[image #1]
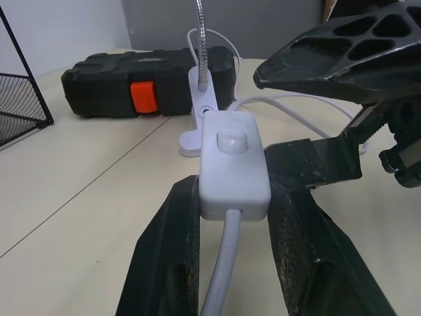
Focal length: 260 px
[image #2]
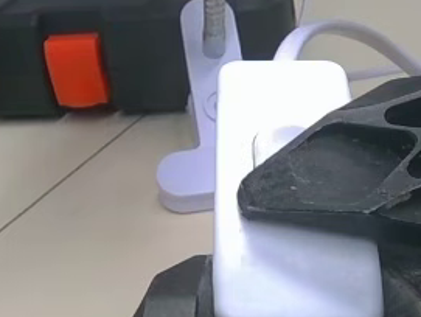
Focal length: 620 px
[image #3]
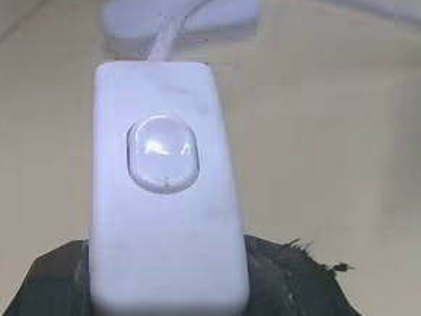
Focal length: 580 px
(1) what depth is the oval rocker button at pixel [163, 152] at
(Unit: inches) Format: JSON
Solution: {"estimate_in": 3.7}
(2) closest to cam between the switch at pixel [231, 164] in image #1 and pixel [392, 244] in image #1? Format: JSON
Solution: {"estimate": "switch at pixel [231, 164] in image #1"}
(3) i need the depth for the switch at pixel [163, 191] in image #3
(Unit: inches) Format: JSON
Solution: {"estimate_in": 3.6}
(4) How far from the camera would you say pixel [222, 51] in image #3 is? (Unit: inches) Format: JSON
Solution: {"estimate_in": 10.4}
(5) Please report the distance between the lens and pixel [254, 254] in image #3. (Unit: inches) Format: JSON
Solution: {"estimate_in": 3.4}
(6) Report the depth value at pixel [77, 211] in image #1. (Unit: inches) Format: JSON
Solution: {"estimate_in": 9.1}
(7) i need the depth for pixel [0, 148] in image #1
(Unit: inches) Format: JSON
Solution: {"estimate_in": 12.6}
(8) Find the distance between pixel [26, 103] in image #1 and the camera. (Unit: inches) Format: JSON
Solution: {"estimate_in": 14.5}
